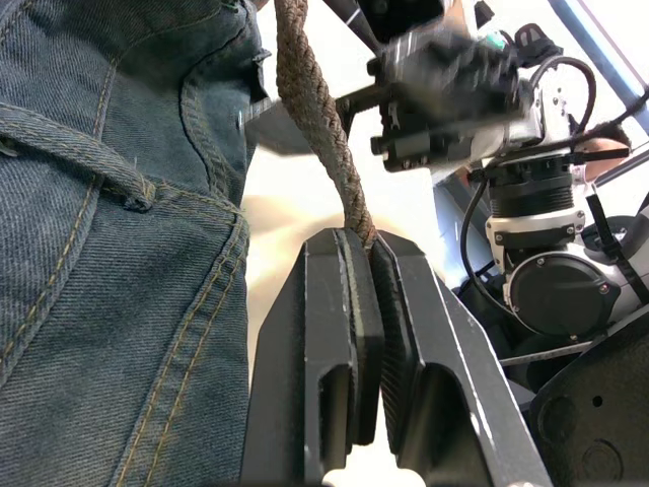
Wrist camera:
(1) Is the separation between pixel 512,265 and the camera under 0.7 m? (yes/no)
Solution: yes
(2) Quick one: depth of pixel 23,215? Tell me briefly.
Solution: It's about 0.120 m away.
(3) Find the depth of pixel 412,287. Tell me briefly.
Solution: I'd estimate 0.069 m.
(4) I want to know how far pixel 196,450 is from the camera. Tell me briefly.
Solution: About 0.126 m.
